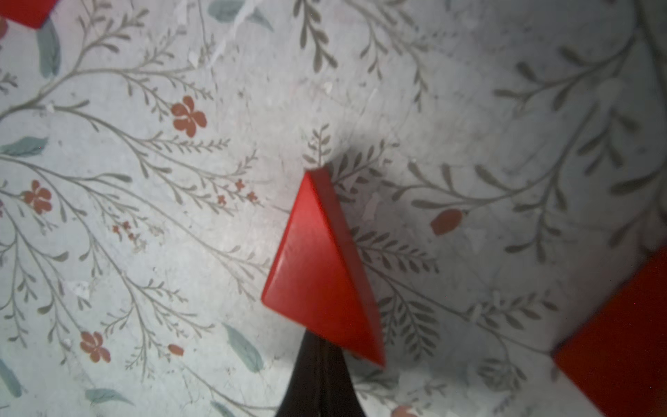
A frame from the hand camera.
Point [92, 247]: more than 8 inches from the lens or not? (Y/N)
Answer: N
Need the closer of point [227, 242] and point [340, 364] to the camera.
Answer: point [340, 364]
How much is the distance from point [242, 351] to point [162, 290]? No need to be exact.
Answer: ~2 inches
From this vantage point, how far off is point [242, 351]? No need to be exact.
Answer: ~4 inches
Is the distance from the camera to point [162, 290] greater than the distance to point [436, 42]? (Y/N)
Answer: Y
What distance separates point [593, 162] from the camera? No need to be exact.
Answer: ~3 inches
